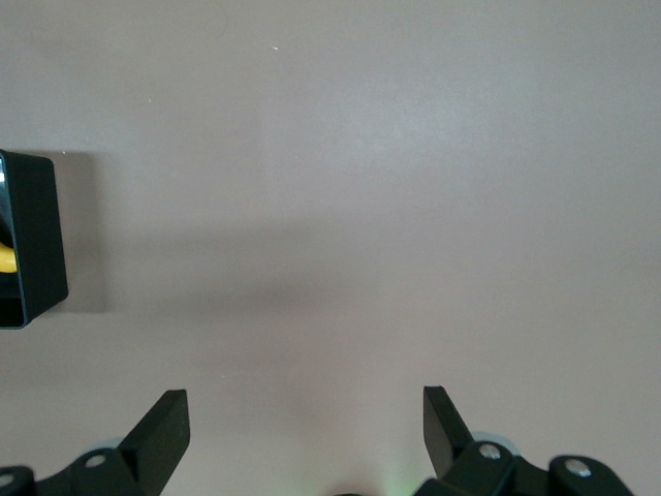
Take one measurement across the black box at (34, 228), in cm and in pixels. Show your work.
Physical span ≈ 22.5 cm
Opposite edges: (34, 156), (34, 317)
Apparent span = 317 - 156 = 161 px
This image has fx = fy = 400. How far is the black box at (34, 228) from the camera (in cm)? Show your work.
Depth = focal length * physical span / apparent span = 400 * 22.5 / 161 = 55.9 cm
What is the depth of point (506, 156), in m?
0.59
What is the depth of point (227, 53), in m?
0.57
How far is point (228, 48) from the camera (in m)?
0.57
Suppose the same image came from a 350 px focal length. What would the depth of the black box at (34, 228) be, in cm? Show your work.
Depth = focal length * physical span / apparent span = 350 * 22.5 / 161 = 48.9 cm
